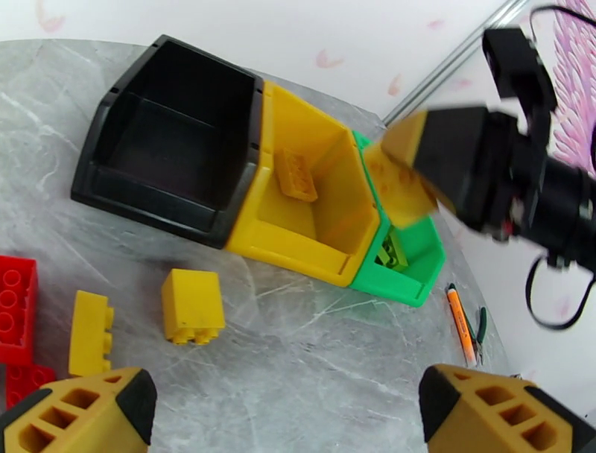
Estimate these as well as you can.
Input: fingertips—the taller yellow block distance?
a) 2 inches
b) 3 inches
c) 4 inches
d) 6 inches
Output: c) 4 inches
Input: How far left/right must the TCP travel to sit in line with the flat yellow brick?
a) 4 inches left
b) 4 inches right
Output: a) 4 inches left
Input: How much approach distance remains between the fingertips and the yellow lego?
a) 2 inches
b) 4 inches
Output: b) 4 inches
Input: Does the yellow lego lie left or right of the jaws?
a) right
b) left
Output: a) right
